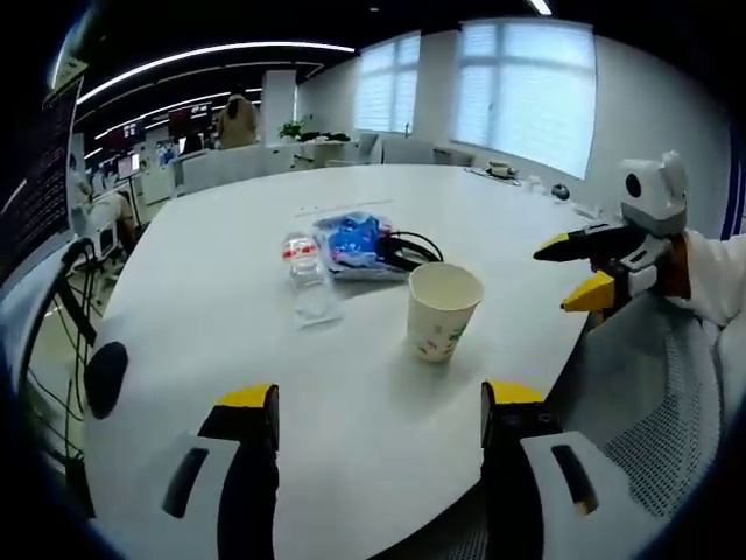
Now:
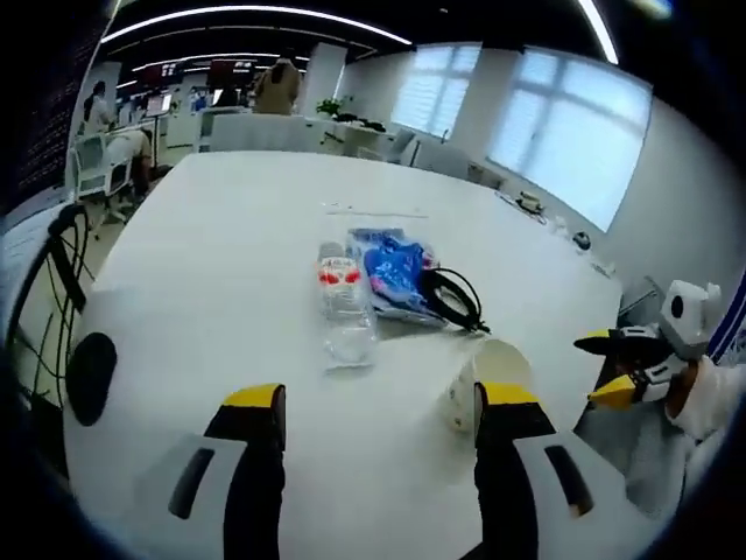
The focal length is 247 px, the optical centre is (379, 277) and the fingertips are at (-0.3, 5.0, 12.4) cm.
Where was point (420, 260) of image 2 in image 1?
[377, 231]
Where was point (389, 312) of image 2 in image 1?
[347, 272]
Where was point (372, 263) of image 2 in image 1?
[335, 243]
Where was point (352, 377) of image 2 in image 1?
[322, 329]
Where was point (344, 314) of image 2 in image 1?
[309, 284]
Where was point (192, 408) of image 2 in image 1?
[193, 384]
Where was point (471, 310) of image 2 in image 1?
[433, 261]
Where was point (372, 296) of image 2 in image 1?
[333, 265]
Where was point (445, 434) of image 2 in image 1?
[414, 363]
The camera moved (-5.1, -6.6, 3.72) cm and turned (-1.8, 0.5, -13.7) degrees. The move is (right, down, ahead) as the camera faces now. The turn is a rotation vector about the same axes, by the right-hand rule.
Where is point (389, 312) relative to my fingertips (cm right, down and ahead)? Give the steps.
In image 1: (347, 272)
Lens distortion: small
Corrected for the turn = (347, 272) rotated by (1.8, -0.5, 13.7) degrees = (348, 257)
Disparity in y = 257 − 312 = -55 px
Pixels from centre = 257 − 277 = -20 px
Depth = (focal length × move down − pixels from centre × move ahead) ÷ disparity = (247 × (-6.6) − (-20) × 3.72) ÷ (-55) = (-1630.2 − (-74.4)) ÷ (-55) = -1555.8 ÷ (-55) = 28.3 cm
Right of the camera = (x − centre x) × depth ÷ focal length = (389 − 379) × 28.3 ÷ 247 = 1.1 cm
Down from the camera = (y − centre y) × depth ÷ focal length = (312 − 277) × 28.3 ÷ 247 = 4.0 cm
From the fingertips = (right, down, depth) − fingertips = (1.1, 4.0, 28.3) − (-0.3, 5.0, 12.4) = (1.4, -1.0, 15.9) cm
Is that point where the fingertips would close? no
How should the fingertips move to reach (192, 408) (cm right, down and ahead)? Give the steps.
In image 1: (193, 384)
Lens distortion: too large to triangulate
Estimated depth ≈ 14.6 cm
Right of the camera ≈ -16.4 cm
Down from the camera ≈ 11.5 cm
From the fingertips = (right, down, depth) − fingertips = (-16.4, 11.5, 14.6) − (-0.3, 5.0, 12.4) = (-16.1, 6.5, 2.2) cm
Is that point where the fingertips would close? no
